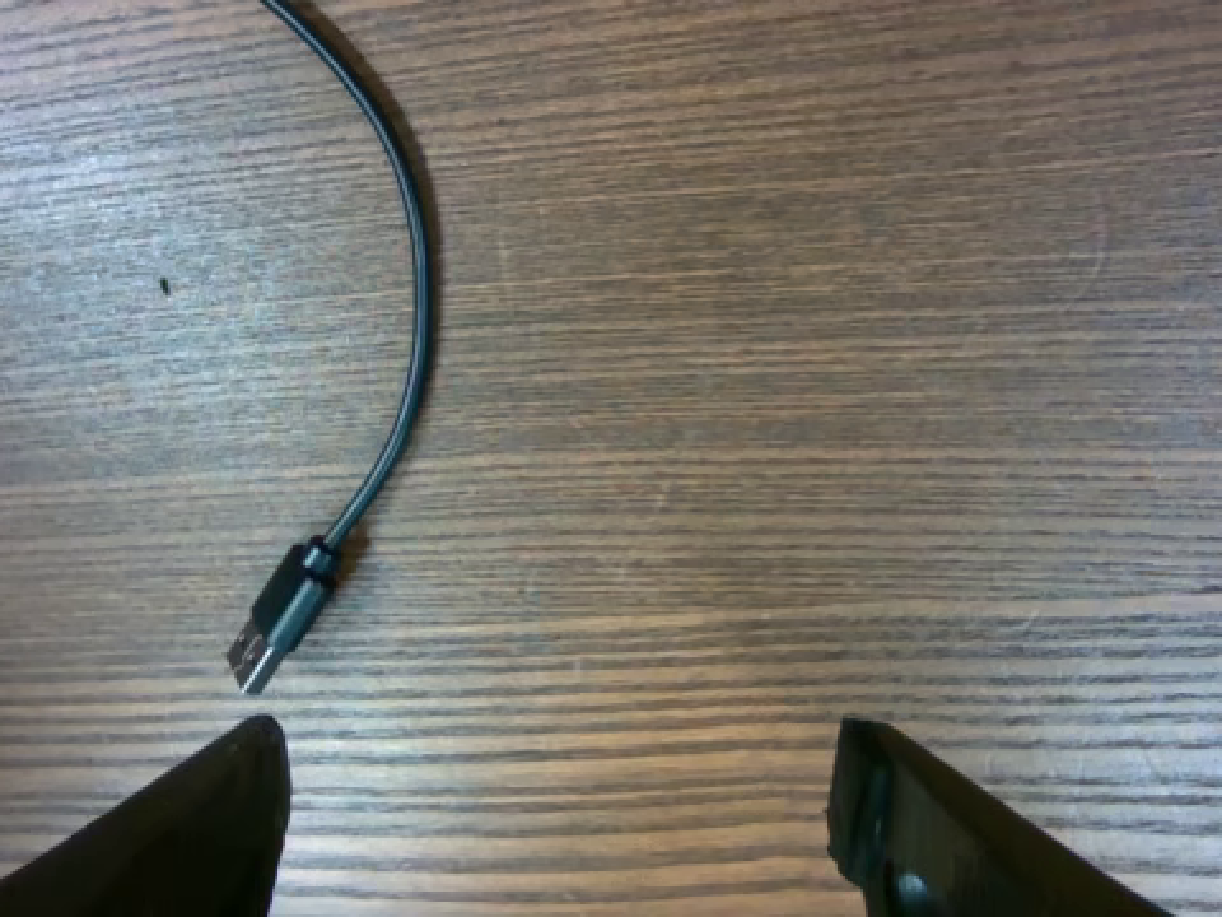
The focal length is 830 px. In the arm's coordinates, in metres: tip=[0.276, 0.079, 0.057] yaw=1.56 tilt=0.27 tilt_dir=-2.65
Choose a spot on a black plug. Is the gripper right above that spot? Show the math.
Black plug: at (301, 587)
Where the gripper would land: (620, 566)
Offset right in the image ~ -0.064 m
Offset up in the image ~ -0.006 m
Image right, in the arm's axes = (cos(yaw), sin(yaw)) = (cos(1.56), sin(1.56)) = (0.011, 1.000)
Image up, in the arm's axes = (-sin(yaw), cos(yaw)) = (-1.000, 0.011)
Move = offset right * image right + offset up * image up = -0.064 * (0.011, 1.000) + (-0.006) * (-1.000, 0.011) = (0.005, -0.064) m
Target = tip + move = (0.276, 0.079) + (0.005, -0.064) = (0.281, 0.015) m
Distance to move = sqrt(0.005**2 + (-0.064)**2) = 0.064 m
Lined up (within 0.02 m)? 0.064 >= 0.02, so no
